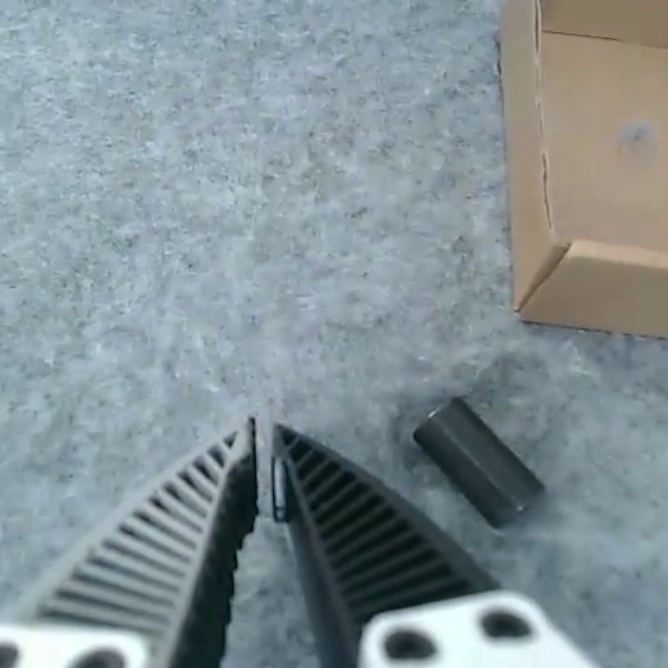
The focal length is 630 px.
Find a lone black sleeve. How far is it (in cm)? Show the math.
Location: (480, 461)
Opposite edges: (432, 412), (524, 512)
Size in the image = sqrt((524 - 432)^2 + (512 - 412)^2) = 136 px
True size: about 3.4 cm
Depth = focal length * true size / size in the image = 630 * 3.4 / 136 = 15.8 cm
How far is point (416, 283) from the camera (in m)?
0.193
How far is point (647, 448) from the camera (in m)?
0.176
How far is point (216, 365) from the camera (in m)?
0.180
